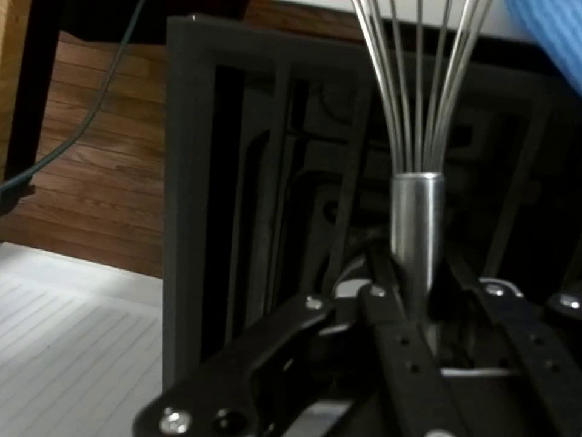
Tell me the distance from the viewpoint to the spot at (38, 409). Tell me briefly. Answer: The depth at the spot at (38, 409) is 41.9 inches.
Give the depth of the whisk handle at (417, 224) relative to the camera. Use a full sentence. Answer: In camera coordinates, the whisk handle at (417, 224) has a depth of 5.8 inches.
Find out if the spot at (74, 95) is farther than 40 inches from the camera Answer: Yes.
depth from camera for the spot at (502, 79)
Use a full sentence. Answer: From the lens, the spot at (502, 79) is about 9.5 inches away.
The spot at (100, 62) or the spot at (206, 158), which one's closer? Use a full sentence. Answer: Weighing the spot at (206, 158) against the spot at (100, 62) for camera distance, the nearer is the spot at (206, 158).
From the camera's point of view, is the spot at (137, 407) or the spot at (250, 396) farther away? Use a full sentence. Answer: Of the pair the spot at (250, 396) and the spot at (137, 407), the one farther out is the spot at (137, 407).
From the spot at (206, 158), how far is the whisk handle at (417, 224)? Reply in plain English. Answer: Straight-line distance, the spot at (206, 158) to the whisk handle at (417, 224): 7.6 inches.
